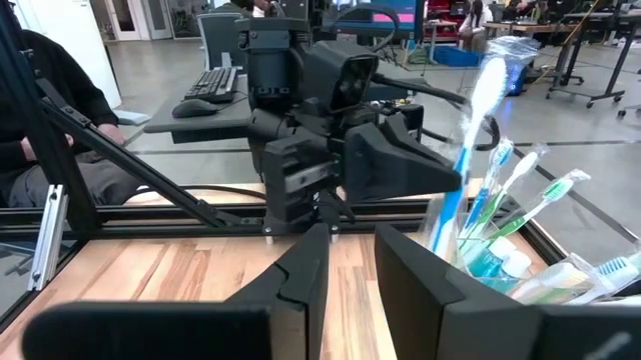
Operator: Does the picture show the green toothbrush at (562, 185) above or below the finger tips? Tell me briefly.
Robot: The green toothbrush at (562, 185) appears above the finger tips in the picture.
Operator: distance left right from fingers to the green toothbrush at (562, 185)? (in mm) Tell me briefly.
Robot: 255 mm to the right, approximately.
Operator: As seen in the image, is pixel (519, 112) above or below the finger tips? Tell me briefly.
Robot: Pixel (519, 112) appears above the finger tips in the image.
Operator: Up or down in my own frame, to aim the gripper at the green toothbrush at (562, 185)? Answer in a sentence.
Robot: Shift down.
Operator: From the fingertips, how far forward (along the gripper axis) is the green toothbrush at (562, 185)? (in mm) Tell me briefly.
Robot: About 236 mm.
